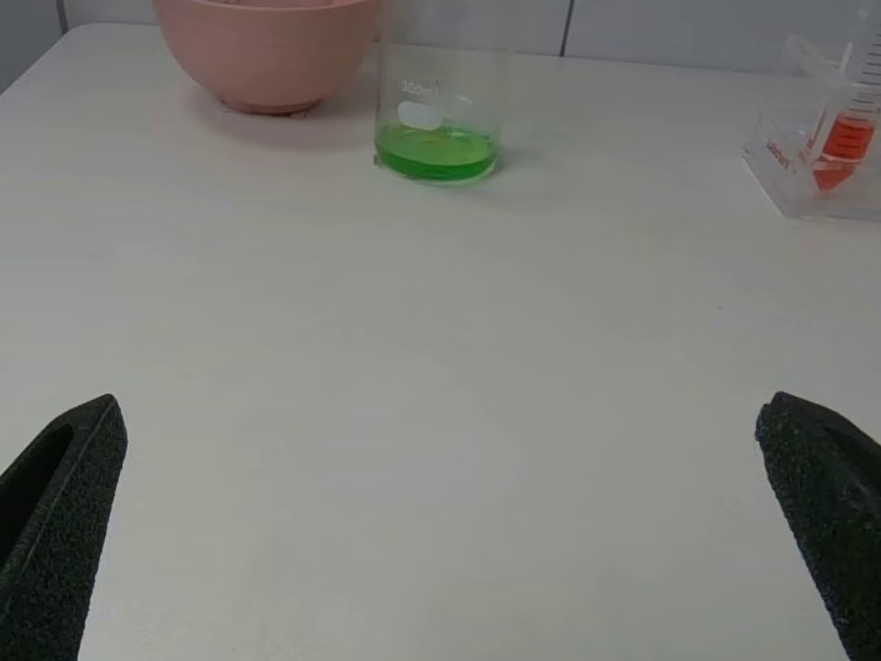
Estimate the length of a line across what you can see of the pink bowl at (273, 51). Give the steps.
Real span ≈ 11.6 cm
Edge pixels: (175, 57), (363, 57)
Span in the image = 363 - 175 = 188 px
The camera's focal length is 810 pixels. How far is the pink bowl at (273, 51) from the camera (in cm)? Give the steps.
Distance = focal length × real span / span in the image = 810 × 11.6 / 188 = 50.0 cm
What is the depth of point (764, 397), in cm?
34.1
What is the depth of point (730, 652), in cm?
25.2
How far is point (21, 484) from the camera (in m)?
0.10
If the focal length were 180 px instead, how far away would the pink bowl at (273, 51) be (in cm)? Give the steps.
Distance = focal length × real span / span in the image = 180 × 11.6 / 188 = 11.1 cm
